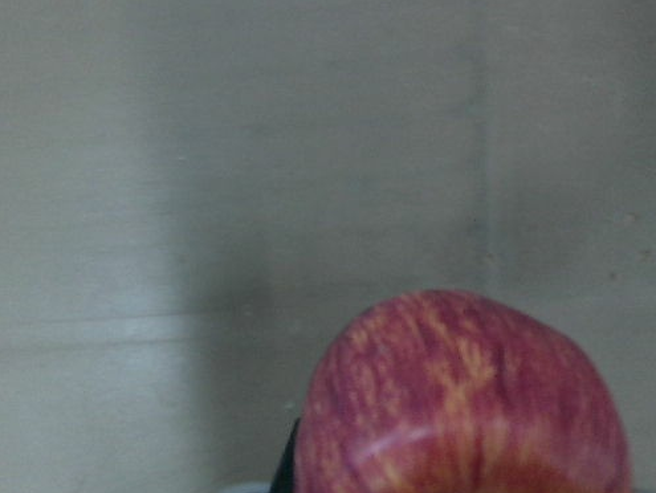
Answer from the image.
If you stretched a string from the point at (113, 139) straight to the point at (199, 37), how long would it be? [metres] 0.038
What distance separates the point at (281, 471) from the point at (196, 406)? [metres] 0.083
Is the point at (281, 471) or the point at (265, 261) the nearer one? point at (281, 471)
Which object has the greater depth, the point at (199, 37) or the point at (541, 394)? point at (199, 37)
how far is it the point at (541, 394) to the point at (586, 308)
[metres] 0.087
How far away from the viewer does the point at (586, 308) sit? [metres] 0.177
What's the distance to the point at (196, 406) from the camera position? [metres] 0.194
